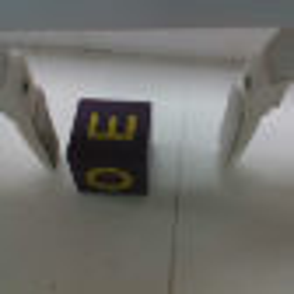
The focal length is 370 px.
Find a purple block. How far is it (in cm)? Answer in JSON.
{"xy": [110, 148], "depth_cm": 15.4}
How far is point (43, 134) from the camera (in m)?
0.175
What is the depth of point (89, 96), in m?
0.220
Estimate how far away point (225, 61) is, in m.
0.235
